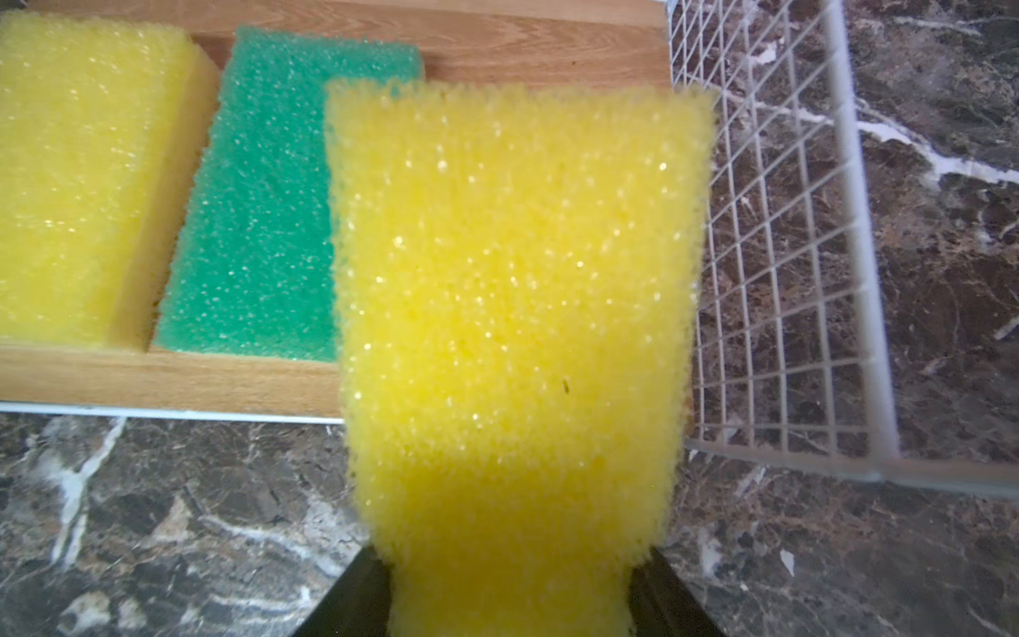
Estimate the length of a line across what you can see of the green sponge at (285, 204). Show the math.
Physical span ~ 11.4 cm
Edge pixels: (245, 354), (331, 39)
Span in pixels = sqrt((331 - 245)**2 + (354 - 39)**2) = 327 px
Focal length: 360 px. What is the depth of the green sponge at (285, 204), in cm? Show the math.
Depth = focal length * physical span / span in pixels = 360 * 11.4 / 327 = 12.6 cm
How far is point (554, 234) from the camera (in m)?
0.060
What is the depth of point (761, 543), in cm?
13.8
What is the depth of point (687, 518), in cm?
13.9
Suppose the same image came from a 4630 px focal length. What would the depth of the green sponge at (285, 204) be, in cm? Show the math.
Depth = focal length * physical span / span in pixels = 4630 * 11.4 / 327 = 161.4 cm
